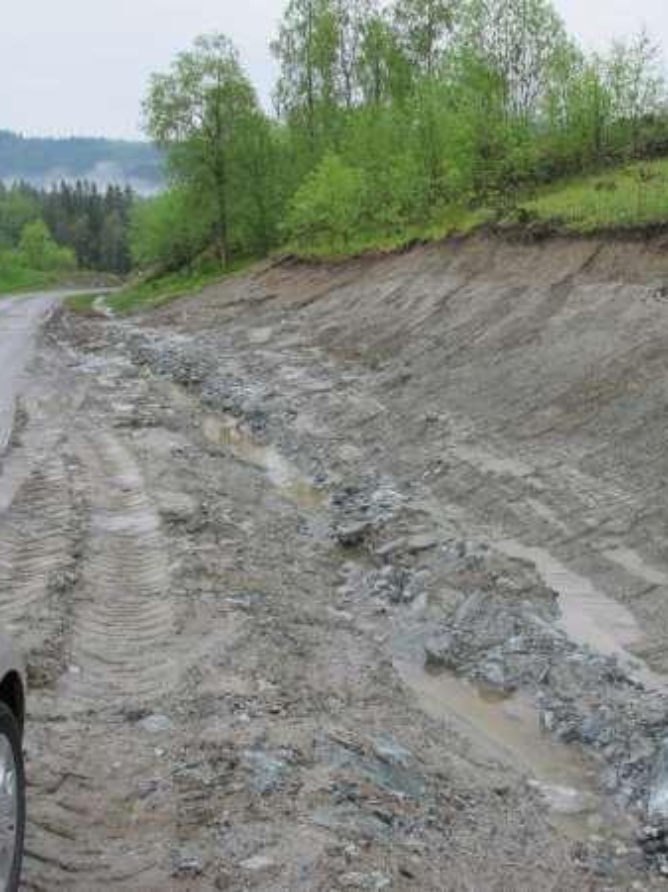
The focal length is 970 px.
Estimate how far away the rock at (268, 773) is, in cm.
492.8
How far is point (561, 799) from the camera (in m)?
5.66
